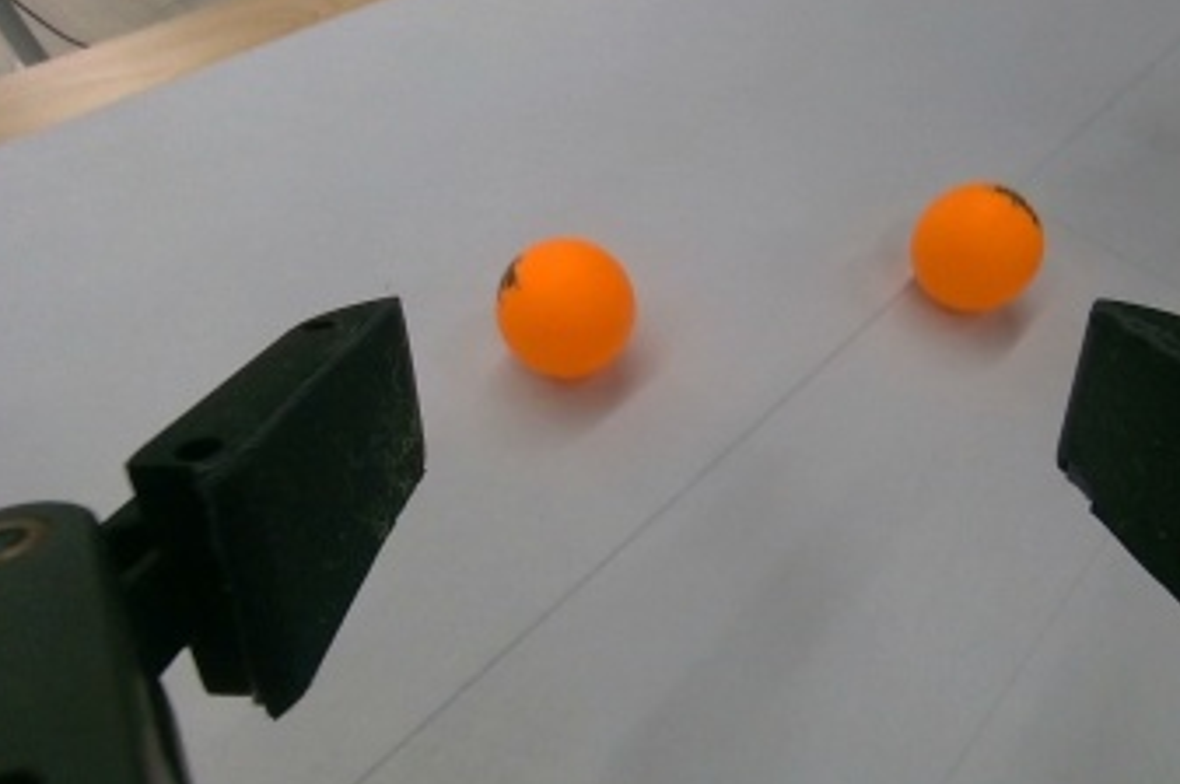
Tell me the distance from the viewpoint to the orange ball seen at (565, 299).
Close to 0.205 meters.

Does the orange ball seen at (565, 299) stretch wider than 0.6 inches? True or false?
True.

